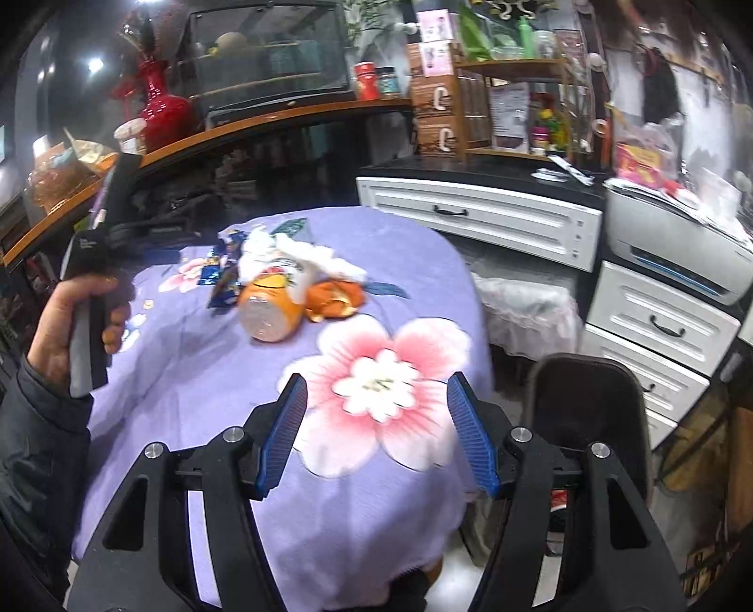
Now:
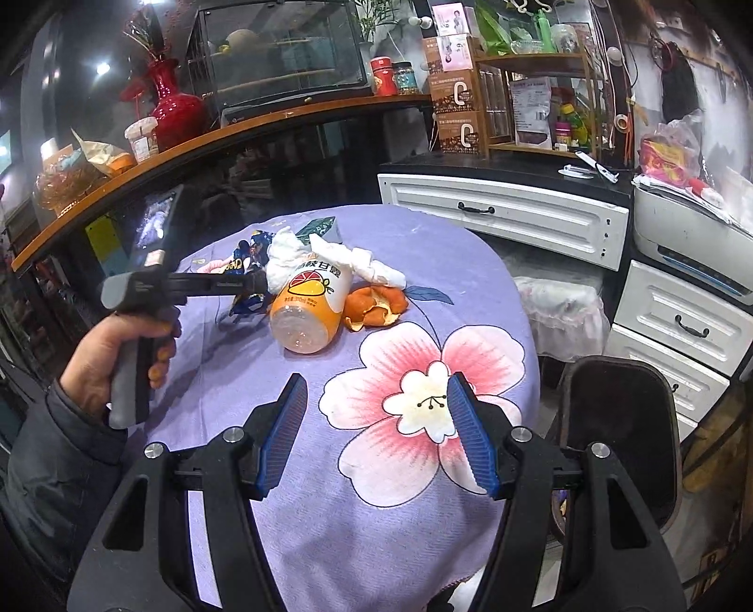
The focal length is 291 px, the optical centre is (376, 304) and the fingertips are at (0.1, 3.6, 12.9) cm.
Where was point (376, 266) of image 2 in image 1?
[338, 263]
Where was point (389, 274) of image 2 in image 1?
[350, 270]
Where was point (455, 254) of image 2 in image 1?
[417, 253]
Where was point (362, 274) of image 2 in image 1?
[324, 270]
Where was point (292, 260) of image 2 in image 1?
[263, 255]
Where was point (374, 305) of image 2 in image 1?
[333, 298]
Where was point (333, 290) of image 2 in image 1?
[295, 284]
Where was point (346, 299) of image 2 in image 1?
[308, 292]
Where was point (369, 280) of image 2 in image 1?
[330, 276]
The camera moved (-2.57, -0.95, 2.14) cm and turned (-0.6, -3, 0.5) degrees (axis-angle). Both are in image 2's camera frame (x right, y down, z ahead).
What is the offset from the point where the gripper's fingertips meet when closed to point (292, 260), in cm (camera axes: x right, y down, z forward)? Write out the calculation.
In image 1: (263, 255)
Lens distortion: too large to triangulate
Estimated depth ≈ 30.1 cm
Right of the camera ≈ -9.1 cm
Down from the camera ≈ -4.8 cm
Offset = (right, down, depth) - fingertips = (-9.1, -4.8, 30.1) - (0.1, 3.6, 12.9) = (-9.2, -8.4, 17.2) cm
Between the fingers? no
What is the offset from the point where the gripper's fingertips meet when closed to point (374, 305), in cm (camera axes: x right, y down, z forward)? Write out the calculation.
In image 1: (333, 298)
Lens distortion: small
Without the rotation = (333, 298) rotated by (0.6, 3, -0.5) degrees = (348, 295)
Parallax in x = 348 - 374 = -26 px
Pixels from centre = 348 - 376 = -28 px
Depth = (focal length * move right - pixels from centre * move ahead) / parallax = (291 * (-2.57) - (-28) * 2.14) / (-26) = (-747.87 - (-59.92)) / (-26) = -687.95 / (-26) = 26.5 cm
Right of the camera = (x - centre x) * depth / focal length = (374 - 376) * 26.5 / 291 = -0.2 cm
Down from the camera = (y - centre y) * depth / focal length = (305 - 304) * 26.5 / 291 = 0.1 cm
Offset = (right, down, depth) - fingertips = (-0.2, 0.1, 26.5) - (0.1, 3.6, 12.9) = (-0.3, -3.5, 13.6) cm
Between the fingers? no
